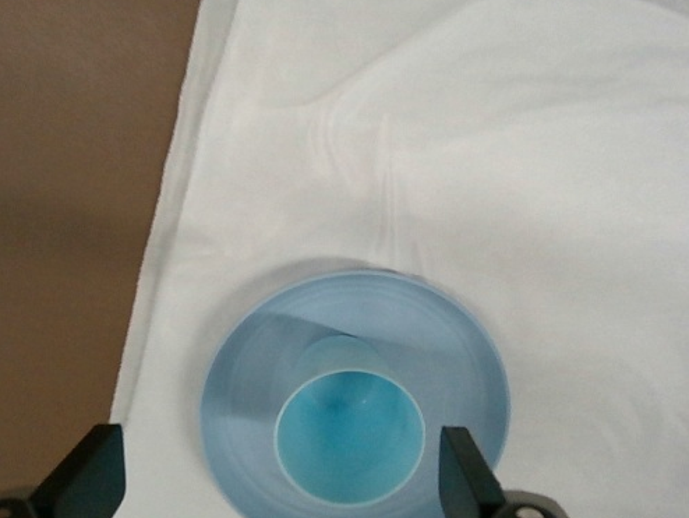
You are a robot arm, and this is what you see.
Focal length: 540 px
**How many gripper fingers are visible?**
Two fingers

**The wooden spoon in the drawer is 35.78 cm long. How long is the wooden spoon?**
The wooden spoon is 35.78 cm long.

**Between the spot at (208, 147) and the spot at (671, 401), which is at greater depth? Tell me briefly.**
The spot at (671, 401) is the more distant one.

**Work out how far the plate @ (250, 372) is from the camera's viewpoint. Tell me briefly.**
The camera is 34.7 cm from the plate @ (250, 372).

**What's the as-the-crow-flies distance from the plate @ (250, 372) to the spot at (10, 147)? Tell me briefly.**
It's about 19.9 cm.

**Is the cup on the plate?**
Yes, it is.

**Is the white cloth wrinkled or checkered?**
Wrinkled

